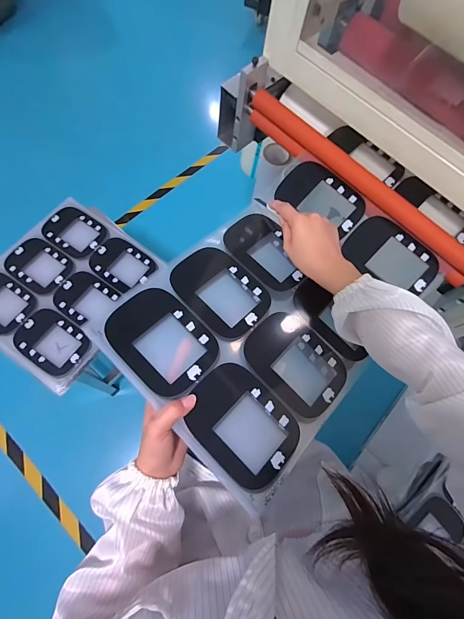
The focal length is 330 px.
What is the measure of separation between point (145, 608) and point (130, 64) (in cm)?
267.6

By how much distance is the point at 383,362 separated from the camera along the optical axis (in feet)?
1.331

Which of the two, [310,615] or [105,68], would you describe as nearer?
[310,615]

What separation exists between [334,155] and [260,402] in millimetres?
372

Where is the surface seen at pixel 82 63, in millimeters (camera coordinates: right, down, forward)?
(-908, -1490, 1995)

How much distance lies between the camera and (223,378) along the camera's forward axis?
0.384 m

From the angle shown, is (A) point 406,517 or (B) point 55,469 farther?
(B) point 55,469

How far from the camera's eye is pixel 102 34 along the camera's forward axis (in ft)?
6.433

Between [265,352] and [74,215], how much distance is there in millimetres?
563

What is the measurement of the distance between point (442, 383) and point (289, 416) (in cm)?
16.6

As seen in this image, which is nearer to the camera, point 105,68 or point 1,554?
point 1,554

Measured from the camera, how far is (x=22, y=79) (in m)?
1.788

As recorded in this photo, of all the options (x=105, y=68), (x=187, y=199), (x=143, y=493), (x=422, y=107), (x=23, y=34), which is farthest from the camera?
(x=105, y=68)

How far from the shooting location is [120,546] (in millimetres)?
334

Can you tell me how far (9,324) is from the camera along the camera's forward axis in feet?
2.057

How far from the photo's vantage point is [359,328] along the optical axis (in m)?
0.412

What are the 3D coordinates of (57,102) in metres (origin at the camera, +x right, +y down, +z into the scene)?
(-1.057, -1.253, 1.990)

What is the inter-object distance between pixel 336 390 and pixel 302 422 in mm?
61

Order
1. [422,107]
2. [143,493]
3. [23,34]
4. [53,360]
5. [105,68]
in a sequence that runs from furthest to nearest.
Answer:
[105,68] → [23,34] → [53,360] → [422,107] → [143,493]

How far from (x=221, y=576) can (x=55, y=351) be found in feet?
1.636

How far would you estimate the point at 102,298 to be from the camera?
66.5 centimetres

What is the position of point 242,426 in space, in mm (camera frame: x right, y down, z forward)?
(11, 131, 369)

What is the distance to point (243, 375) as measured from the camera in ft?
1.281
